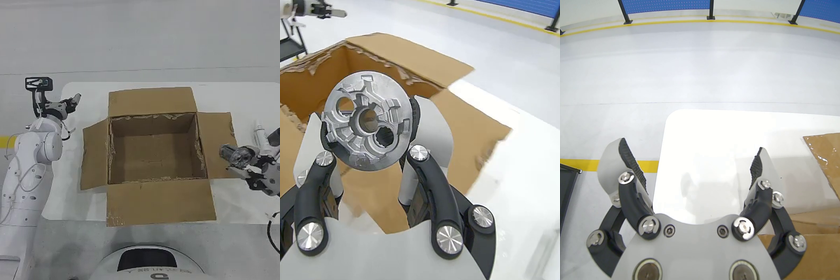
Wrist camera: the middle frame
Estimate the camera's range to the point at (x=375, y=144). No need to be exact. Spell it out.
One hundred nine millimetres.
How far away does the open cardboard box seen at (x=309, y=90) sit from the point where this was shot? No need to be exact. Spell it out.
Four hundred thirty-two millimetres.
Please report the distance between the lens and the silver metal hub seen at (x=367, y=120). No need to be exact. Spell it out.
One hundred ten millimetres.
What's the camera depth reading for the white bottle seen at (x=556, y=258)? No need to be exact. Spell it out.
Three hundred eighteen millimetres.
